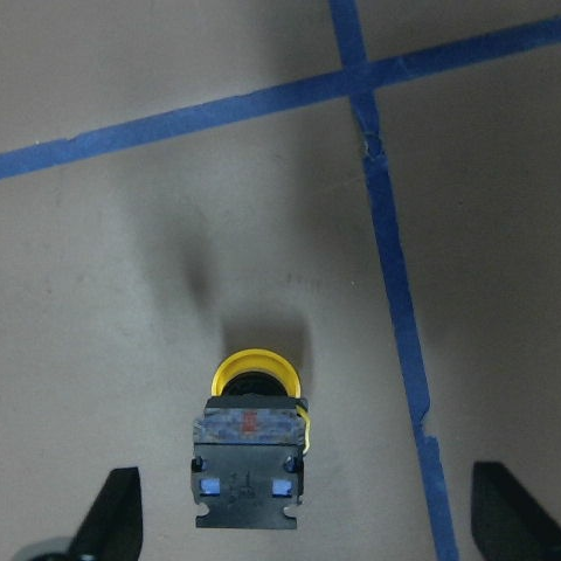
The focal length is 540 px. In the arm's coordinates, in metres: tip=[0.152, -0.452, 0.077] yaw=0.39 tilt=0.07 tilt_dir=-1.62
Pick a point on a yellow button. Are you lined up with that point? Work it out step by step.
Yellow button: pixel (248, 438)
Going straight down, the gripper lands at: (301, 458)
Offset right in the picture ≈ -0.016 m
Offset up in the picture ≈ 0.006 m
Picture right, in the arm's axes = (cos(yaw), sin(yaw)) = (cos(0.39), sin(0.39)) = (0.925, 0.380)
Picture up, in the arm's axes = (-sin(yaw), cos(yaw)) = (-0.380, 0.925)
Move = offset right · picture right + offset up · picture up = -0.016 · (0.925, 0.380) + 0.006 · (-0.380, 0.925) = (-0.017, -0.001) m
Goal = tip + move = (0.152, -0.452) + (-0.017, -0.001) = (0.135, -0.453) m
Distance to move = √((-0.017)² + (-0.001)²) = 0.017 m
Lined up (within 0.02 m)? 0.017 < 0.02, so yes
